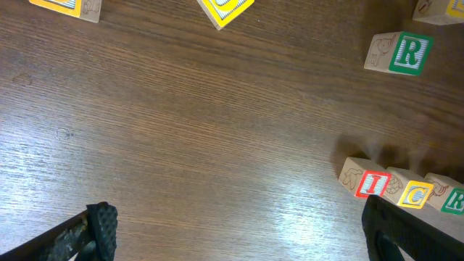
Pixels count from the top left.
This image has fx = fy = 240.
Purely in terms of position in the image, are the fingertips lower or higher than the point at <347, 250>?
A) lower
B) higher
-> B
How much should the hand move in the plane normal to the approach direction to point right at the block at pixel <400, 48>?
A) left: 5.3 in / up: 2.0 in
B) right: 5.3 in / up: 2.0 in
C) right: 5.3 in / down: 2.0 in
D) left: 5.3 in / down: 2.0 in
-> B
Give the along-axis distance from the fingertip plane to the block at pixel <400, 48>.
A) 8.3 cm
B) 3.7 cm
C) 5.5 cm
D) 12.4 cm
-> D
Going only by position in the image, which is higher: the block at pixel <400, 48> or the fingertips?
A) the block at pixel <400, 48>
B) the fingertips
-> A
